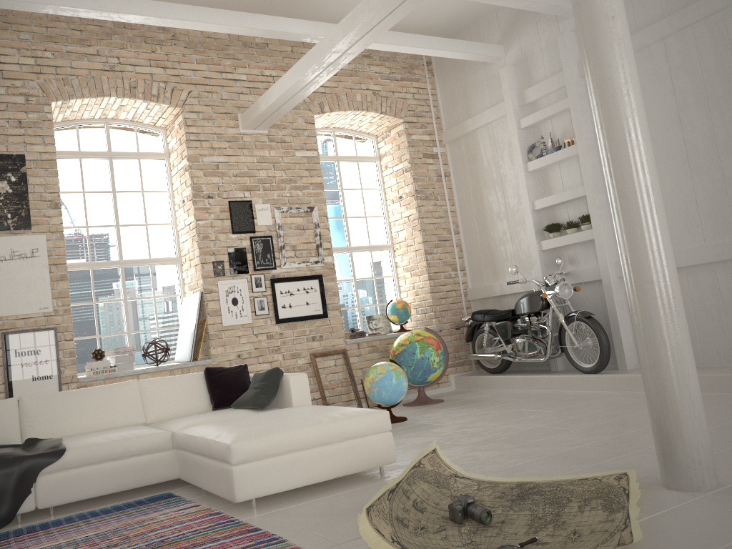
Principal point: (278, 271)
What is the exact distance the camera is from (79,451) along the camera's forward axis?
14.1 feet

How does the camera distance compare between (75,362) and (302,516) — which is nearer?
(302,516)

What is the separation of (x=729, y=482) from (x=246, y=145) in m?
5.80

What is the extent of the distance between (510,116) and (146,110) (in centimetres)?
439

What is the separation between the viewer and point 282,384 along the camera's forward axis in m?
5.18

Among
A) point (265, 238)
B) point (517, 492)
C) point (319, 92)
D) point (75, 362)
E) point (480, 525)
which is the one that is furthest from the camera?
point (319, 92)

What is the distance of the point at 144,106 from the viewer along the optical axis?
729 cm

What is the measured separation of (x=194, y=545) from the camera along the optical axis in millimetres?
3181

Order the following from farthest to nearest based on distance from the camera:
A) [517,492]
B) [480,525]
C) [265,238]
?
[265,238] → [517,492] → [480,525]

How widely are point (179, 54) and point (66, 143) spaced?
1.67m

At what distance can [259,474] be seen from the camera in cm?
371

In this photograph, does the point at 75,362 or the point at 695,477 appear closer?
the point at 695,477

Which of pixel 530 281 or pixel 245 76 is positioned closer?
pixel 530 281

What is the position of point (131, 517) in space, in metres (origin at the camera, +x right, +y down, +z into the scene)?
(-0.90, 1.51, 3.90)

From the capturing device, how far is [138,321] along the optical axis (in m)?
7.43

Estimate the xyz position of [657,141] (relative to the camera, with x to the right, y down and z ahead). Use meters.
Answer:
(3.81, -1.30, 6.40)

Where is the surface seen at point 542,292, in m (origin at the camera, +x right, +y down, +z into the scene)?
(3.01, 0.25, 7.27)

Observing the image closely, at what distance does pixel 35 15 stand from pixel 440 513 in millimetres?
6291

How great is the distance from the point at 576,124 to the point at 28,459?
636cm

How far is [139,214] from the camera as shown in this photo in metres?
7.63

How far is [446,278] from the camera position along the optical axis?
28.5 ft

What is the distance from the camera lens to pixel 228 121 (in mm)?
7569

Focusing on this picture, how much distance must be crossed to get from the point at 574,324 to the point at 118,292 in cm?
505
